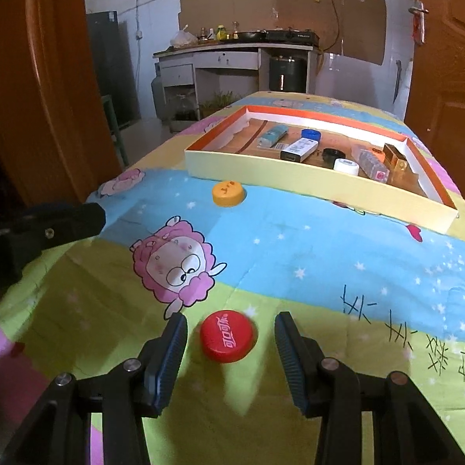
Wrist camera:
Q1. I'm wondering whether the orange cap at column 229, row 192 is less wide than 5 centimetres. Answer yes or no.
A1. Yes.

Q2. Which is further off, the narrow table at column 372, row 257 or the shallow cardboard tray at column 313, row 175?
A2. The farther one is the shallow cardboard tray.

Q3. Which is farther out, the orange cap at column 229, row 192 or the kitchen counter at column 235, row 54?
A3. The kitchen counter, by depth.

